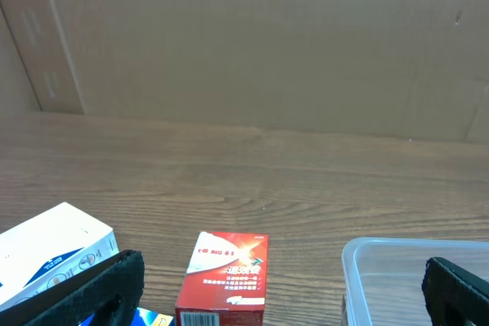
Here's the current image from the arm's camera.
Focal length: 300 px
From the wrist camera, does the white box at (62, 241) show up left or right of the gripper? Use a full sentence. From the hand's current position, the white box at (62, 241) is to the left.
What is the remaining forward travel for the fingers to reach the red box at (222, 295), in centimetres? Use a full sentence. For the fingertips to be even with the red box at (222, 295), the arm must advance 9.9 centimetres.
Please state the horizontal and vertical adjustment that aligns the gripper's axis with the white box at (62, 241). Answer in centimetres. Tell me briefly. Go 20.4 centimetres to the left and 11.1 centimetres down.
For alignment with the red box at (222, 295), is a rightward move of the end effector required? No
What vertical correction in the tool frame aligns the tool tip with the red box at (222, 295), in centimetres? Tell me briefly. Shift 13.3 centimetres down.
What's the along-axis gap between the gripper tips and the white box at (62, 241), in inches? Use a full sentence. For the fingertips to be even with the white box at (62, 241), the arm must advance 5.5 inches.
